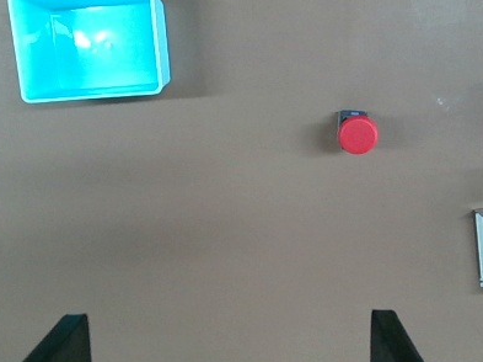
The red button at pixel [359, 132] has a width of 3.9 cm.
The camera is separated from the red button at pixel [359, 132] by 46.9 cm.
